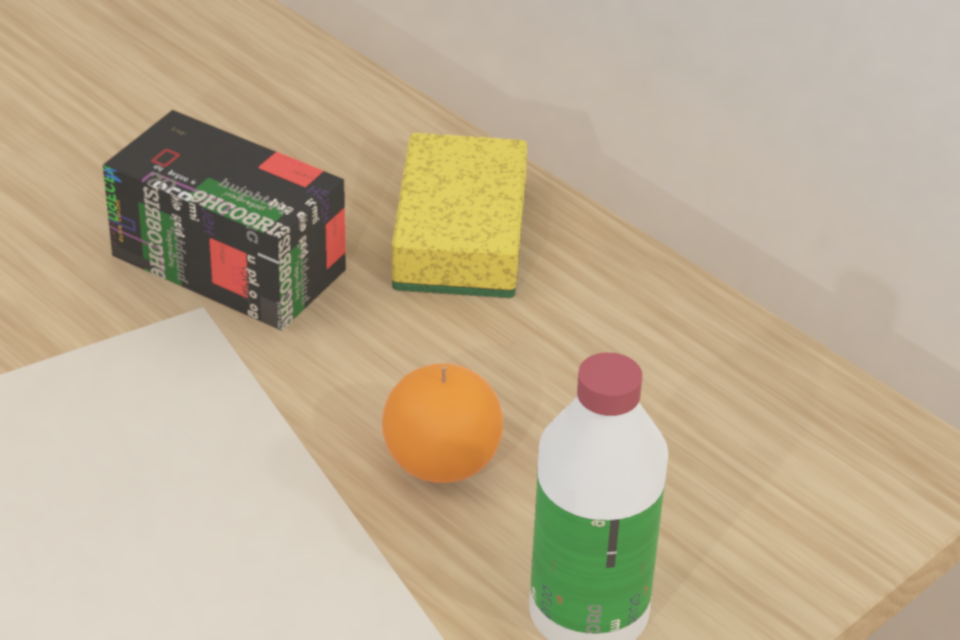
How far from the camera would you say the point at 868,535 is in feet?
3.825

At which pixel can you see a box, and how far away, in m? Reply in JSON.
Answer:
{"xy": [226, 218], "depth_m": 1.245}

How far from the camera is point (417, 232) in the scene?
129.2 centimetres

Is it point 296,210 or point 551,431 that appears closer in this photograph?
point 551,431

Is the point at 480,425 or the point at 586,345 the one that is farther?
the point at 586,345

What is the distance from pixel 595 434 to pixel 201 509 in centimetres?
25.4

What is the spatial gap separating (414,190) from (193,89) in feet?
0.713

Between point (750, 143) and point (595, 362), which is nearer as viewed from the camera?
point (595, 362)

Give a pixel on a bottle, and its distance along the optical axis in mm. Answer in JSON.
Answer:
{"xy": [598, 508], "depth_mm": 1031}

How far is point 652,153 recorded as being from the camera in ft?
4.885

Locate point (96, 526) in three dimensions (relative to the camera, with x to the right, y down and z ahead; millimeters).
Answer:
(-203, 109, 1154)

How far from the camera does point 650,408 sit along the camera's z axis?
1.236 meters

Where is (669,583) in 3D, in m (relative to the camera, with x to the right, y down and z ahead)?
(0.099, 0.137, 1.136)

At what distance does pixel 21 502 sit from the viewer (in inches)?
45.90

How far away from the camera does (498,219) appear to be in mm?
1304

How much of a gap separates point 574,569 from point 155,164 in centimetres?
38.5

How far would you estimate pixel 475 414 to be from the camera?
115.2cm

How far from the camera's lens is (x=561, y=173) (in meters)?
1.574

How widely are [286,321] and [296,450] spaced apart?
104 millimetres
